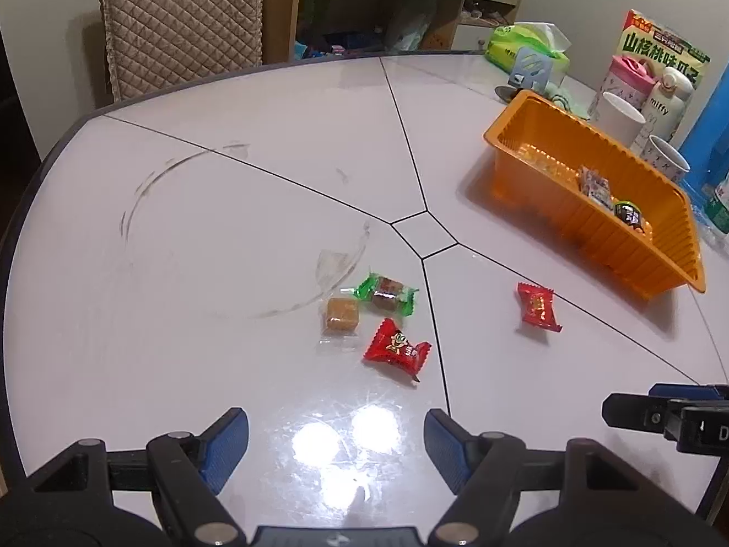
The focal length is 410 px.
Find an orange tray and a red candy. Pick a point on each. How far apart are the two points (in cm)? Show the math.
Orange tray: pixel (540, 115), depth ~ 44.9 cm
Red candy: pixel (397, 347), depth ~ 26.8 cm
Offset in the image plane ~ 36.5 cm
Depth offset = 44.9 - 26.8 = 18.1 cm
Straight-line distance = sqrt(offset in the image plane**2 + depth offset**2) = sqrt(36.5**2 + 18.1**2) = 40.7 cm
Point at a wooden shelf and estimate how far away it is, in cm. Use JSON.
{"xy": [376, 10], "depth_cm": 124.0}
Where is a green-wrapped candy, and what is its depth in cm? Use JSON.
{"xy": [384, 293], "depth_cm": 29.2}
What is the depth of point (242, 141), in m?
0.403
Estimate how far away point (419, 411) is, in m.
0.264
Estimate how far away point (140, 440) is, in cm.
23.0
